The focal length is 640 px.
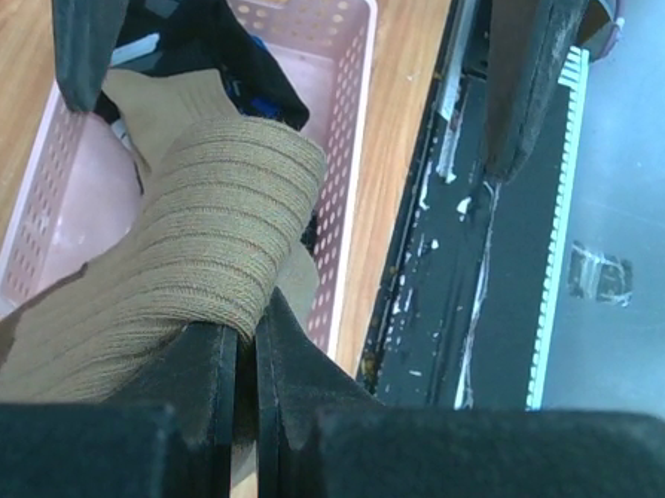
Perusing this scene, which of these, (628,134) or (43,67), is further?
(628,134)

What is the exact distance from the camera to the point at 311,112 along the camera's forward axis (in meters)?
0.529

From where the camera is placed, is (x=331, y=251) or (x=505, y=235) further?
(x=505, y=235)

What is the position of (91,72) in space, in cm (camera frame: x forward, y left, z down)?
(12.0, 4.8, -3.5)

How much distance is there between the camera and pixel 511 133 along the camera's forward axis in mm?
126

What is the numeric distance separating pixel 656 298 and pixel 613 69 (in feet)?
0.724

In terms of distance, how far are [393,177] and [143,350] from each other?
44.1cm

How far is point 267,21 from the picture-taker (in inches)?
20.10

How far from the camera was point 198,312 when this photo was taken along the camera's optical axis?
0.362 ft

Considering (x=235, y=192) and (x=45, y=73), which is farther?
(x=45, y=73)

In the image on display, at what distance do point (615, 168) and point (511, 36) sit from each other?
0.516 meters

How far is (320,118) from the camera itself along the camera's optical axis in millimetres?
528

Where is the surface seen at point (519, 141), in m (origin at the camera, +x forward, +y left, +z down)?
(0.126, -0.035, -0.021)

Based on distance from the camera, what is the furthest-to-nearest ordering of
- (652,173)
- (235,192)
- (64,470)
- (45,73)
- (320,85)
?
(652,173) > (320,85) > (45,73) > (235,192) > (64,470)

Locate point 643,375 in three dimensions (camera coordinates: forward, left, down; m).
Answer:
(0.551, -0.246, 0.100)

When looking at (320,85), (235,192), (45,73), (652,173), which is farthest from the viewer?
(652,173)

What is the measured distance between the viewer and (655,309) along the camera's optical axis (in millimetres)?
571

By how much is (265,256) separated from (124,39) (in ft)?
1.328

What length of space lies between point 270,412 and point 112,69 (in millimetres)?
437

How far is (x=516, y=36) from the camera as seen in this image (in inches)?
5.05

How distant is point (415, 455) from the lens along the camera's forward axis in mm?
34

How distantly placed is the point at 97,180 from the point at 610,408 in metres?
0.434

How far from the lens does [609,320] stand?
556 mm
